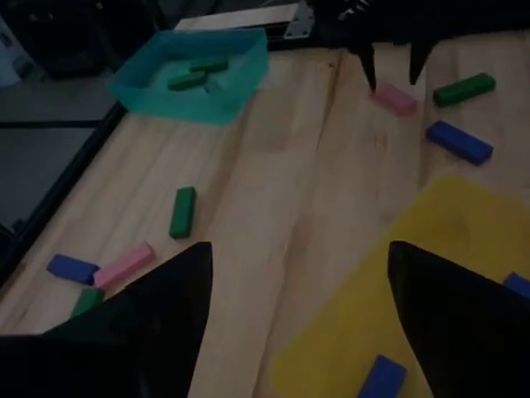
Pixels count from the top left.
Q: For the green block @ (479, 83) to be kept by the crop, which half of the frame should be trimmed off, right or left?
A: left
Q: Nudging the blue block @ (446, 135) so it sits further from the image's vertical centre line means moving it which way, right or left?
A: right
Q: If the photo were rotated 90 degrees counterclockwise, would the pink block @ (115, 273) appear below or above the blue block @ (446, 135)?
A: below
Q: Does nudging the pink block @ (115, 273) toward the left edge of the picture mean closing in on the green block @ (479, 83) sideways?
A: no
